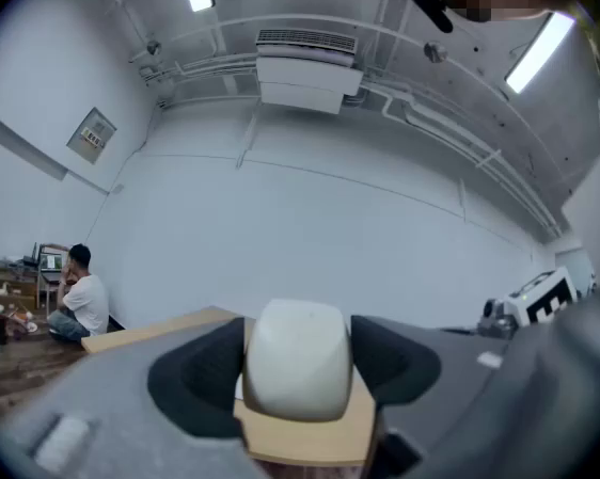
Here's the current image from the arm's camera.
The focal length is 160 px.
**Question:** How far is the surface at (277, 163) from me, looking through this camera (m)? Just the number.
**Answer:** 1.37

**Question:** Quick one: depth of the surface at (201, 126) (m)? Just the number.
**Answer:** 1.41

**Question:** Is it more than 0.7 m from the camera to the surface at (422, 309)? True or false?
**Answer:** true

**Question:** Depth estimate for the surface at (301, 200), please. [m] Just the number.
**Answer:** 1.31

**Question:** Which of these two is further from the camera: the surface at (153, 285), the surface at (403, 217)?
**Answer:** surface at (403, 217)

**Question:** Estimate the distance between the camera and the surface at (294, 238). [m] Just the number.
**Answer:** 1.24

